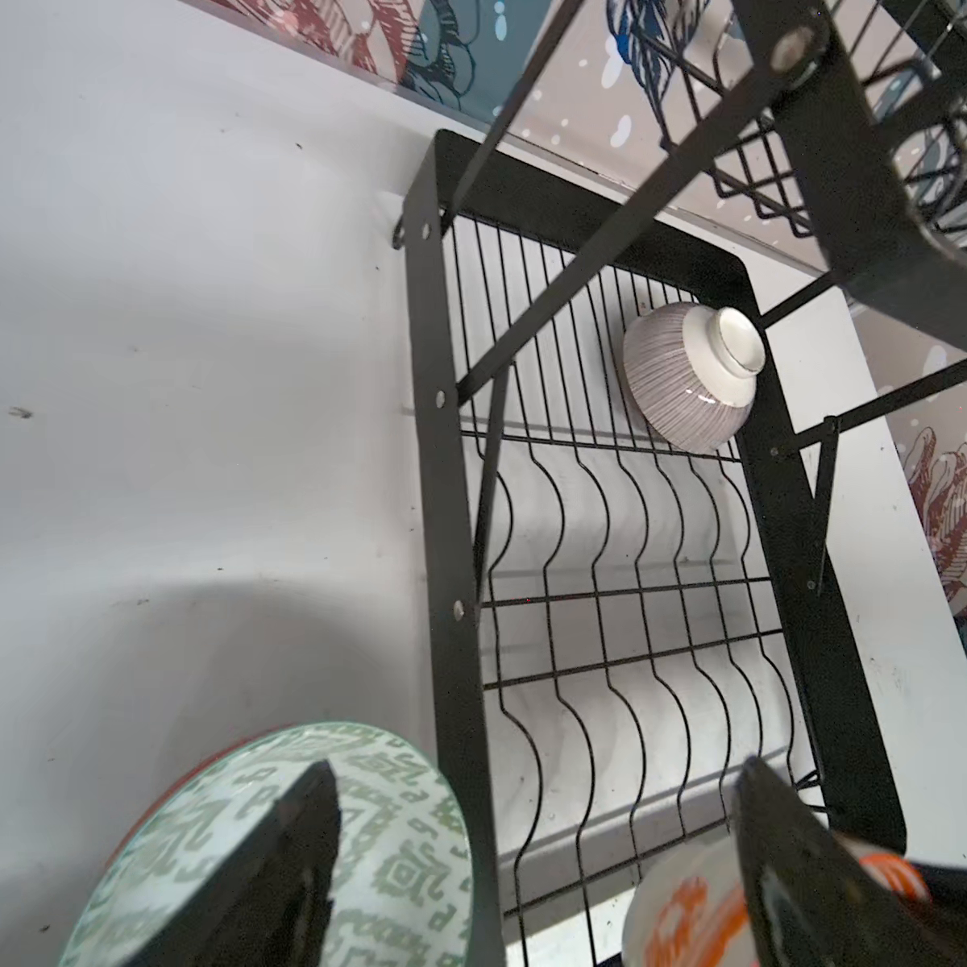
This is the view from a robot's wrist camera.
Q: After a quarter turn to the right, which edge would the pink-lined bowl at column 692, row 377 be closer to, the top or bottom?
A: bottom
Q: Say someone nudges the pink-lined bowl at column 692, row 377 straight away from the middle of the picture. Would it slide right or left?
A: right
